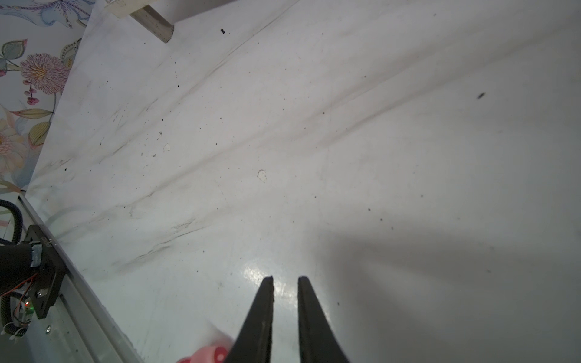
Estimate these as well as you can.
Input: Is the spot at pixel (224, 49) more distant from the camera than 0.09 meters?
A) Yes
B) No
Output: A
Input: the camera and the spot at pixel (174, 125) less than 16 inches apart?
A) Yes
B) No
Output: A
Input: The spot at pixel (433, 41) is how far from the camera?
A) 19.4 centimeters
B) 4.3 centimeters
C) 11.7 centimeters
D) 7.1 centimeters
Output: C
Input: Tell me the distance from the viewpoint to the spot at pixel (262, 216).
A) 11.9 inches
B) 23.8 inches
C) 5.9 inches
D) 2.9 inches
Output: C
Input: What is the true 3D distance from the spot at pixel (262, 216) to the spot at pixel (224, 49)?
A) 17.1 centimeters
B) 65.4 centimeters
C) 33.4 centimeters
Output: A
